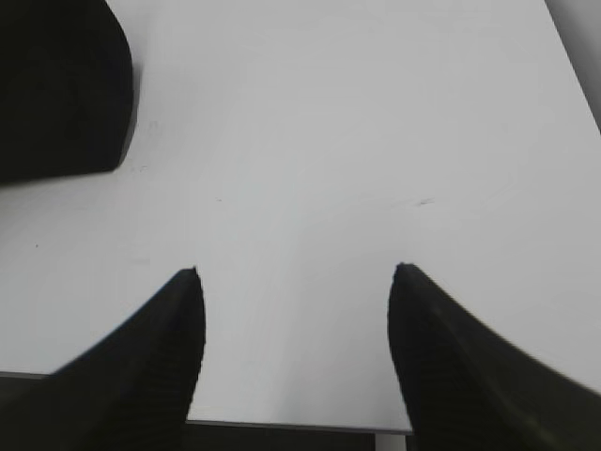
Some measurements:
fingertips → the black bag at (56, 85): 12.5 inches
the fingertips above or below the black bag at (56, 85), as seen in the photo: below
